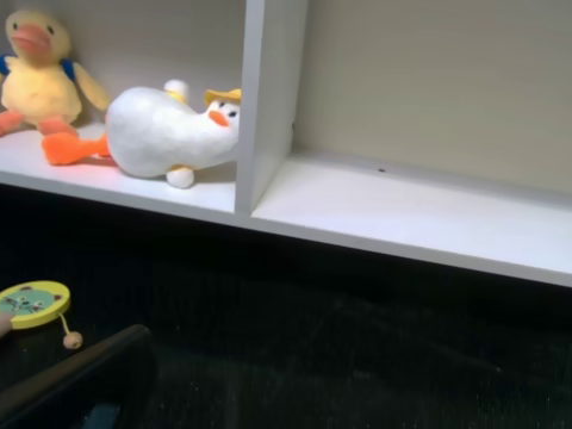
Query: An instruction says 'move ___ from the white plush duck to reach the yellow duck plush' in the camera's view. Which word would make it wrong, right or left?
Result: right
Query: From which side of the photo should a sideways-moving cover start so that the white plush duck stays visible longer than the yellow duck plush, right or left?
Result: left
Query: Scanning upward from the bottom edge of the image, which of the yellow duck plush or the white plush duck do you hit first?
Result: the white plush duck
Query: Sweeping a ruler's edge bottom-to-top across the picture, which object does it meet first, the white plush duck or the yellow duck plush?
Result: the white plush duck
